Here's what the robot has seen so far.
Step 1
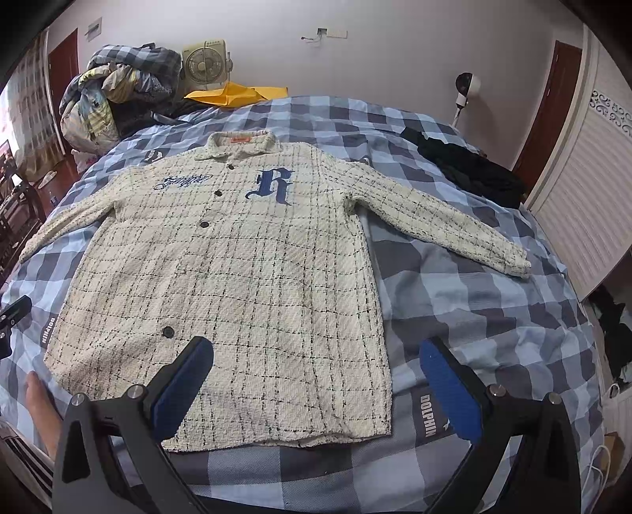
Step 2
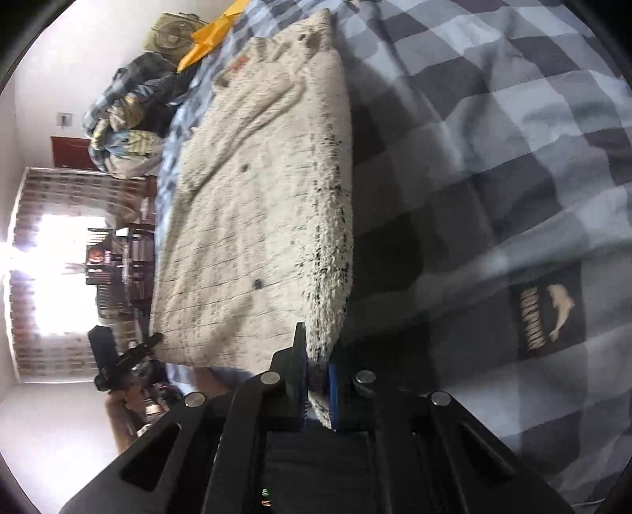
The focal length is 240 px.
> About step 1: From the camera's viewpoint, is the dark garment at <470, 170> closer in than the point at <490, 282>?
No
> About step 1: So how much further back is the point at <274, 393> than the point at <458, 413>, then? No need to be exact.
15 centimeters
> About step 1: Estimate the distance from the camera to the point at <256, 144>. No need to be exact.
61 centimeters
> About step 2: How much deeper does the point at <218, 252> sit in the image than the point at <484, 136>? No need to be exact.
16 centimeters
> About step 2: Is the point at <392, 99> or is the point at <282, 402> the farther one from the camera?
The point at <392, 99>
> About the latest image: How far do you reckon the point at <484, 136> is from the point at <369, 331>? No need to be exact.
14 centimeters
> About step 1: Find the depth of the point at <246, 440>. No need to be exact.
21 centimeters
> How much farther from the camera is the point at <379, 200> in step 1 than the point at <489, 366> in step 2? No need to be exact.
37 centimeters
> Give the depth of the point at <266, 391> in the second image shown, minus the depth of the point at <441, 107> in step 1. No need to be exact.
-160 centimeters
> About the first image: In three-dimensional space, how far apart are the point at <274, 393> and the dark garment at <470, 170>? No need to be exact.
76 centimeters
